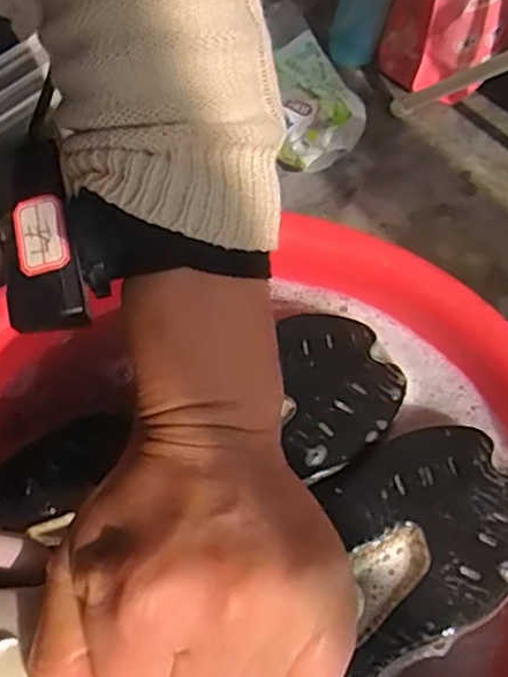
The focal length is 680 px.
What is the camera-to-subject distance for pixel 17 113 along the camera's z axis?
20.91 inches

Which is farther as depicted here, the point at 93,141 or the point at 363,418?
the point at 363,418

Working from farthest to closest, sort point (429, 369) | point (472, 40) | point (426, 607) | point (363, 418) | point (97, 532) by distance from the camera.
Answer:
point (472, 40) > point (429, 369) > point (363, 418) > point (426, 607) > point (97, 532)

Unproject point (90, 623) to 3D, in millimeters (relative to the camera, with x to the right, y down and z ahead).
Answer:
(-47, 80, 200)

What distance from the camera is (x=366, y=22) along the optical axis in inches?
22.05

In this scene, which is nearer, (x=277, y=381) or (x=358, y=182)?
(x=277, y=381)

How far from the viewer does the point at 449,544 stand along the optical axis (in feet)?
1.13

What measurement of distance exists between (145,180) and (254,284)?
0.05 metres

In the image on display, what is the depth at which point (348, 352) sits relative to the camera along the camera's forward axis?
15.36 inches

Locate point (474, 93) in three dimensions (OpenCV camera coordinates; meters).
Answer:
(0.200, -0.224, 0.627)

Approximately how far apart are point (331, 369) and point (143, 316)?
0.17m

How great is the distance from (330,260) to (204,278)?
203 mm

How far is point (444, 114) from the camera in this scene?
0.61 meters

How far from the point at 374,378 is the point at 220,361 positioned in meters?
0.17

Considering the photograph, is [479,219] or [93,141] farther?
[479,219]

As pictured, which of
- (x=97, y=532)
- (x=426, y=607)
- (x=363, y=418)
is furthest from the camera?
(x=363, y=418)

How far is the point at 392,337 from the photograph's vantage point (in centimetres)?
42.3

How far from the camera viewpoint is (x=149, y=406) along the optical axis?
240 millimetres

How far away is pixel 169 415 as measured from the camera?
0.774 feet

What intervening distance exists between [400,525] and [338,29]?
0.44 m

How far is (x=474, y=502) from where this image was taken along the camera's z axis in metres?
0.35

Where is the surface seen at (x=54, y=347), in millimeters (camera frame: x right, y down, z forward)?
(-121, 5, 408)

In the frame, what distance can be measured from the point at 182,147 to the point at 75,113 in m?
0.04
